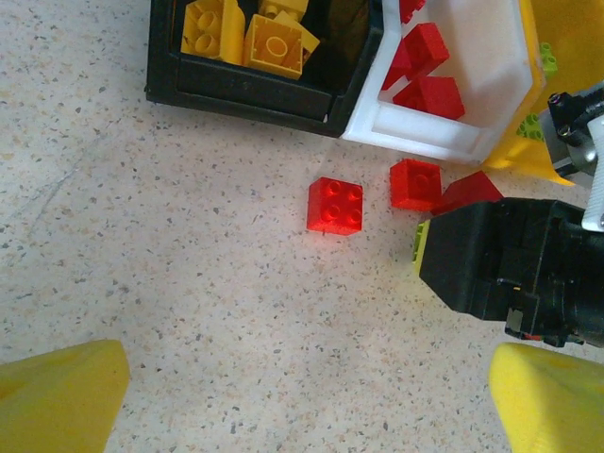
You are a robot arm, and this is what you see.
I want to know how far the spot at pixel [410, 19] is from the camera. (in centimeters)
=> roughly 31.4 cm
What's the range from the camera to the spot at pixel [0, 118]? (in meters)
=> roughly 0.191 m
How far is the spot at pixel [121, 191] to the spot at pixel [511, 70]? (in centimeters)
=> roughly 26.9 cm
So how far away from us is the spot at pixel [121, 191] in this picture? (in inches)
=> roughly 8.1 in
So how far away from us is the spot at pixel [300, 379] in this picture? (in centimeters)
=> roughly 22.2 cm
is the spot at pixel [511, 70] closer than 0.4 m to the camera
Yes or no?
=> yes
